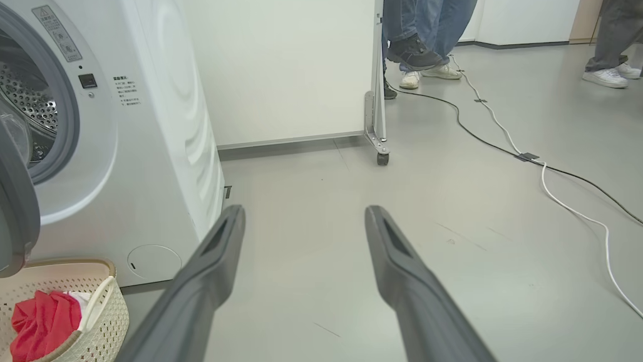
(1) Say which is more distant from the camera: the spot at (291, 119) or the spot at (568, 224).
Solution: the spot at (291, 119)
(2) Can you see the cream basket? Write 1 for yes and 0 for no.
Solution: 1
(3) How far apart, point to point, are the wheeled partition at pixel (377, 118) and the spot at (354, 225) (cm)? Round it.
Solution: 50 cm
(4) Estimate the camera's range to the red clothes. [cm] Round it.
Solution: 45 cm
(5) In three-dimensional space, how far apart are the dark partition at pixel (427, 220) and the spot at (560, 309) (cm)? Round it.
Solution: I can't answer that: there isn't a dark partition in the photo.
